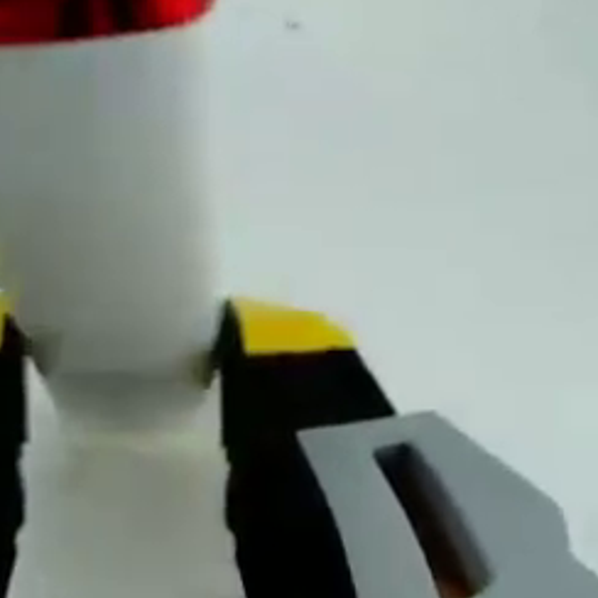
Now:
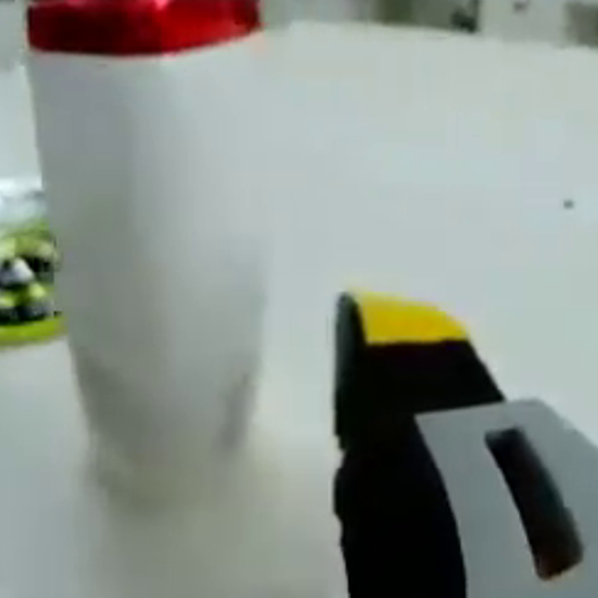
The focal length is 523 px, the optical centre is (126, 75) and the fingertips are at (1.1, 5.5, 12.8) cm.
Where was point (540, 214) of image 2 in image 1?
[265, 41]
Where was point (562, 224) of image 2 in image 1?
[289, 51]
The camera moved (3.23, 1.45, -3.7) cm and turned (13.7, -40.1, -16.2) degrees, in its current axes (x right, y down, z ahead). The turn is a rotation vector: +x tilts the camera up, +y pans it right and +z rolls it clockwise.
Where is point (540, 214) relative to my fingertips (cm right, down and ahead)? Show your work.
Match in image 1: (265, 41)
Lens distortion: too large to triangulate
Depth by eye ≈ 20.3 cm
Right of the camera ≈ 21.7 cm
Down from the camera ≈ 7.3 cm
From the fingertips = (right, down, depth) − fingertips = (21.7, 7.3, 20.3) − (1.1, 5.5, 12.8) = (20.6, 1.8, 7.5) cm
Between the fingers? no
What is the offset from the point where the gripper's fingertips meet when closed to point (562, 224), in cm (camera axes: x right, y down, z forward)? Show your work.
Match in image 1: (289, 51)
Lens distortion: too large to triangulate
Depth by eye ≈ 18.8 cm
Right of the camera ≈ 22.2 cm
Down from the camera ≈ 7.6 cm
From the fingertips = (right, down, depth) − fingertips = (22.2, 7.6, 18.8) − (1.1, 5.5, 12.8) = (21.1, 2.1, 6.0) cm
Between the fingers? no
